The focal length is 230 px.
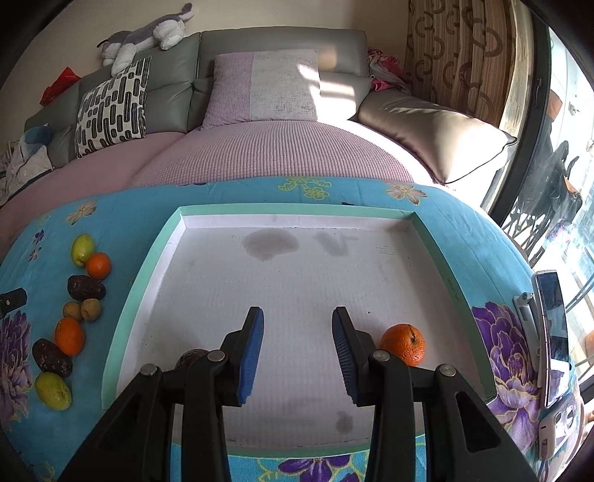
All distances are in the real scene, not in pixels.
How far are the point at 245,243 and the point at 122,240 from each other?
7.22 inches

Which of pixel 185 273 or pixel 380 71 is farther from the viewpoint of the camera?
pixel 380 71

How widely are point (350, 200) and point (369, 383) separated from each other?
0.925ft

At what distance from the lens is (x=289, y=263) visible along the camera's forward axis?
227 millimetres

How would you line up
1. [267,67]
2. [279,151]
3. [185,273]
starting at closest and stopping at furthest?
[185,273] < [279,151] < [267,67]

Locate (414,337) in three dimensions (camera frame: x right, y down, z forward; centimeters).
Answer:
(8.5, 5.9, 14.0)

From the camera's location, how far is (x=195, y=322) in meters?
0.175

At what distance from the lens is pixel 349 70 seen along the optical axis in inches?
29.02

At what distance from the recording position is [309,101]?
1.992ft

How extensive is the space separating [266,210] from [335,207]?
8.0cm

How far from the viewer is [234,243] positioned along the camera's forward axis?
243 millimetres

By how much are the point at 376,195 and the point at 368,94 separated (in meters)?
0.765

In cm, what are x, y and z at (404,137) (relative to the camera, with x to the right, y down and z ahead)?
(31.3, -34.0, 54.2)

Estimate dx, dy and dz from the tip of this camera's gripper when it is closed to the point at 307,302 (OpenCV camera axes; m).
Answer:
(0.009, 0.005, 0.067)

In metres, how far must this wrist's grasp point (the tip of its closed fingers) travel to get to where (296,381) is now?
0.058

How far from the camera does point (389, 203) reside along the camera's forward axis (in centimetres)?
31.7

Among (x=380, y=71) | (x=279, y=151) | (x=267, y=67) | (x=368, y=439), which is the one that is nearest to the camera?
(x=368, y=439)

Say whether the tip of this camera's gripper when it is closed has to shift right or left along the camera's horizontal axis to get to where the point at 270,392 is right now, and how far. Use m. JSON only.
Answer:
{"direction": "left", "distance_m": 0.019}

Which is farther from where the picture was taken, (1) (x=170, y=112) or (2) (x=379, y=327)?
(1) (x=170, y=112)

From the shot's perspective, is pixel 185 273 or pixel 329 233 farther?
pixel 329 233

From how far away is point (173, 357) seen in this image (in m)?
0.150

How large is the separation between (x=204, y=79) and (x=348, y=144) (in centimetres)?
73.7

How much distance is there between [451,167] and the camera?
409 millimetres

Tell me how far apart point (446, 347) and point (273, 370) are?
0.153 meters

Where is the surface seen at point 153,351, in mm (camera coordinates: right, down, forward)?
(-119, 81, 151)

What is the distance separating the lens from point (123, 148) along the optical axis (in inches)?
22.10

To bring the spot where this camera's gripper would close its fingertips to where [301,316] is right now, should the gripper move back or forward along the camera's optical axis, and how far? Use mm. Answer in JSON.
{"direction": "forward", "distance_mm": 56}
